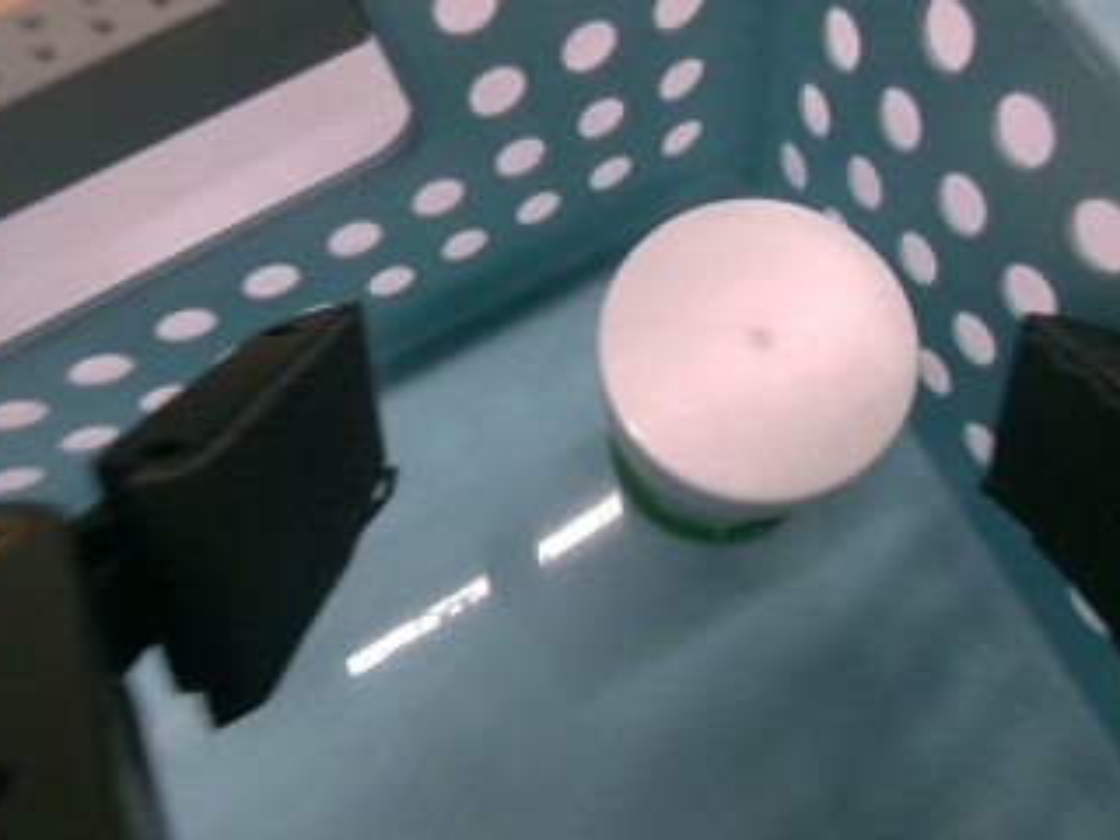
Prompt: How far does the camera sit from the white-lidded jar (cm)? Digits only.
Response: 9.5

Prompt: Measure the width of the white-lidded jar from the image. Measure in cm. Digits only.
Response: 4.0

